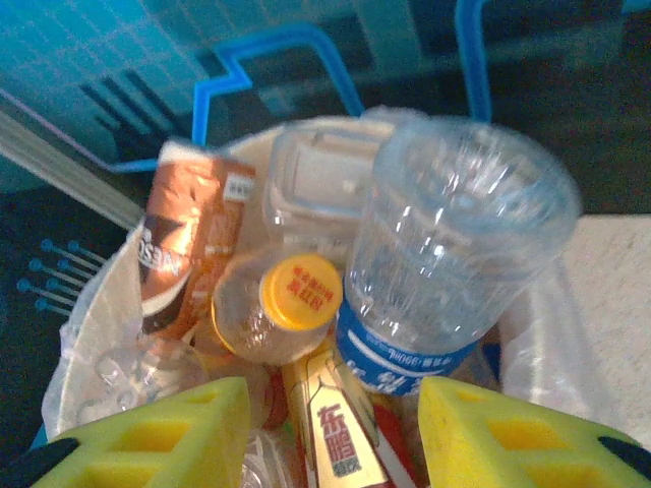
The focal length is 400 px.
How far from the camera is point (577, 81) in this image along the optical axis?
30.7cm

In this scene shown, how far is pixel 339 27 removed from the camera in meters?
0.32

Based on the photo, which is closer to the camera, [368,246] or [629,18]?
[368,246]

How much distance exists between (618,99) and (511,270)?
0.28 m

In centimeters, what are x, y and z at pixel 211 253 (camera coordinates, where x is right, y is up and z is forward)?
(-6.8, -0.3, 23.3)

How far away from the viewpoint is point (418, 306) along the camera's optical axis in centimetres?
14.2

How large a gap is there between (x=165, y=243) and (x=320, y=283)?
0.376ft

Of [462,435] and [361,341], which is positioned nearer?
[462,435]

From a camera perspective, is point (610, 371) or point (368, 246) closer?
point (368, 246)

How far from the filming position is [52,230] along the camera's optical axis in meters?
0.68

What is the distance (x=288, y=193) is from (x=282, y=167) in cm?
1.4

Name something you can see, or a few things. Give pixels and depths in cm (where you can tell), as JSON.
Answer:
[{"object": "clear boxy container", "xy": [320, 183]}, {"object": "blue label", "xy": [395, 358], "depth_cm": 16.3}, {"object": "brown-labelled bottle", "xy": [188, 244], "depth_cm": 22.6}, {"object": "yellow-capped bottle", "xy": [294, 294], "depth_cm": 15.2}]

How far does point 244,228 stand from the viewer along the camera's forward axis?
254 mm

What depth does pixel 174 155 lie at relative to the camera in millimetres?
222

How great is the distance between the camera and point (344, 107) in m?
0.40

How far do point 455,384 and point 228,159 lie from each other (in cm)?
18.4

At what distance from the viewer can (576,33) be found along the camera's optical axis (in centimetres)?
27.5

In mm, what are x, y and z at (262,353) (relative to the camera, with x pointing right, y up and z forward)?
(-30, -50, 188)
